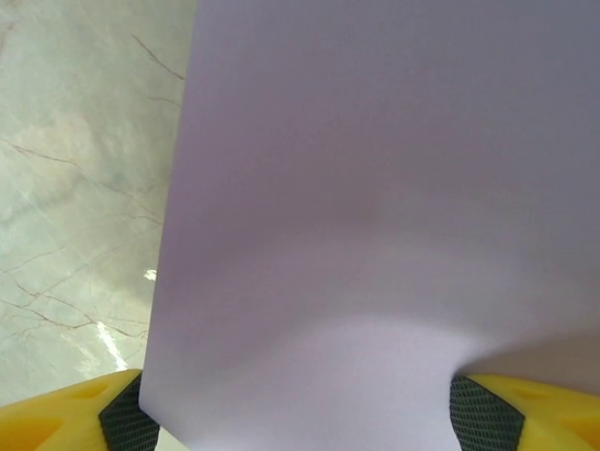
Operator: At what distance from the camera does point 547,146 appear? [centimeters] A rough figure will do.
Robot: From where the picture was taken, point 547,146 is about 6 cm away.
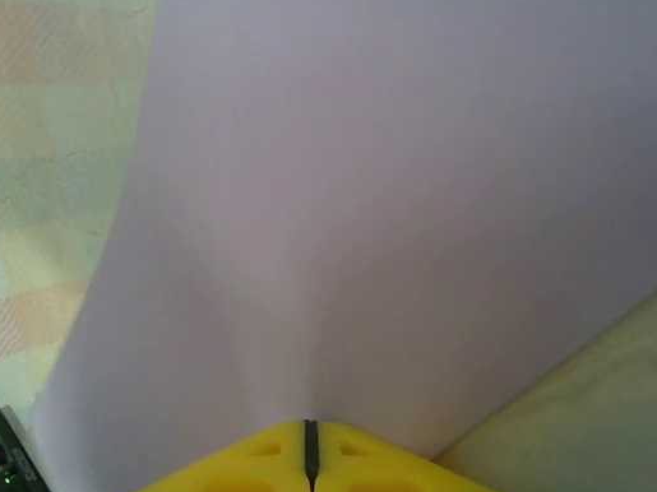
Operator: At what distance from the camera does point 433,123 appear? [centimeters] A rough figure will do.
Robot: From where the picture was taken, point 433,123 is about 6 cm away.
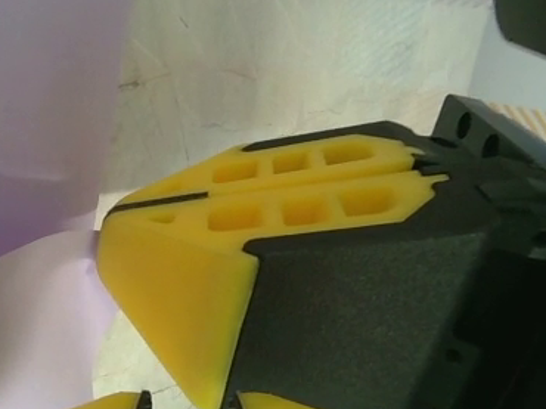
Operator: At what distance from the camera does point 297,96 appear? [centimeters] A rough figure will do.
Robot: From where the picture was taken, point 297,96 is about 23 cm away.
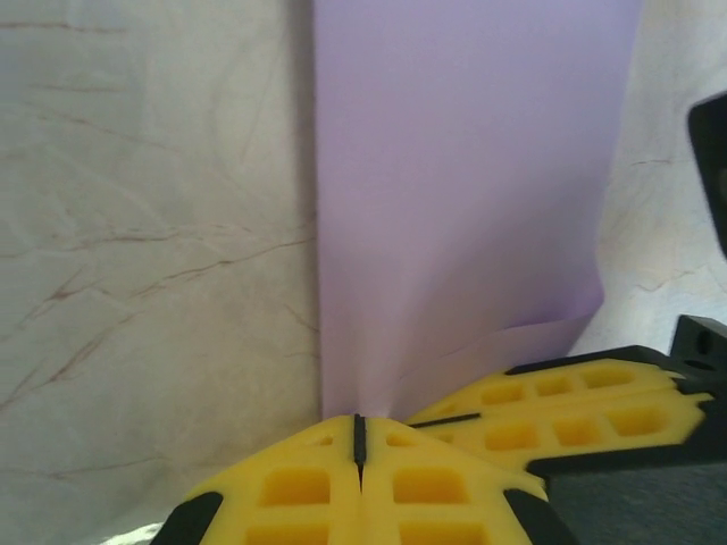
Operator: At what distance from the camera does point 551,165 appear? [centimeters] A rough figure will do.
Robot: From where the picture was taken, point 551,165 is about 11 cm away.
